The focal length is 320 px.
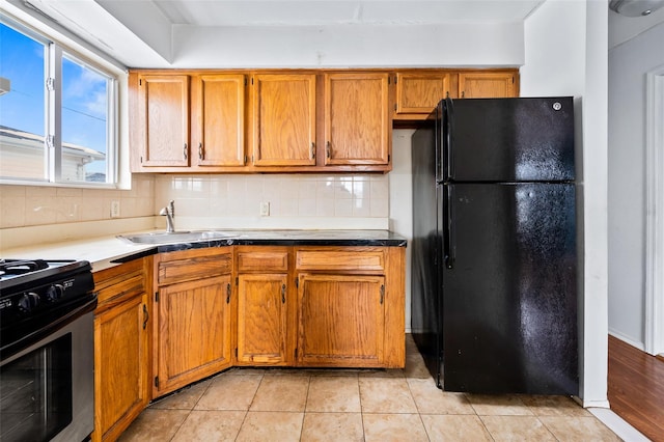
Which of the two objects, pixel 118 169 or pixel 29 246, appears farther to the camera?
pixel 118 169

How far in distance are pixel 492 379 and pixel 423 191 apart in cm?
120

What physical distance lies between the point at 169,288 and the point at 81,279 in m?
0.65

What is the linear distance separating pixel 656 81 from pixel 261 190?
3.15 metres

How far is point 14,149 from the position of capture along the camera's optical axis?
65.5 inches

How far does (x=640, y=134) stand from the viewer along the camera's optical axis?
8.23ft

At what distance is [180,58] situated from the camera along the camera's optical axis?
2314 mm

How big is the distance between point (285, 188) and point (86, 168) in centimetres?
137

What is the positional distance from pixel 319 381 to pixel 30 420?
1.38 m

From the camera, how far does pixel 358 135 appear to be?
2.33m

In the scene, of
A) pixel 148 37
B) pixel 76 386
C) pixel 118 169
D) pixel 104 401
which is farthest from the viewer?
pixel 118 169

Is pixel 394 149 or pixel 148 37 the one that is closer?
pixel 148 37

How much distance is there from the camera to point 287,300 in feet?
6.74

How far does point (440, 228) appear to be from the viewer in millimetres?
1836

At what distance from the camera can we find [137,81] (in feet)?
7.77

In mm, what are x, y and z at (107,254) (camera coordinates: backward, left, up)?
(-1423, 986, -148)

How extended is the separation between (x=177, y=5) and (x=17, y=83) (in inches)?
40.0

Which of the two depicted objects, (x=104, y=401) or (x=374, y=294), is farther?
(x=374, y=294)

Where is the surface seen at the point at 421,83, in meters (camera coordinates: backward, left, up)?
(-2.33, -0.64, 0.99)

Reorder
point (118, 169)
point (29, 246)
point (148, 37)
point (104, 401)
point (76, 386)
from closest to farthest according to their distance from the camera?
point (76, 386) < point (104, 401) < point (29, 246) < point (148, 37) < point (118, 169)

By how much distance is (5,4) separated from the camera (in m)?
1.57

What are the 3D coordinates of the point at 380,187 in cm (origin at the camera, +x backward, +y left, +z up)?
(-269, -40, 28)

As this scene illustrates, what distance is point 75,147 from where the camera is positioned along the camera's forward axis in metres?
2.06
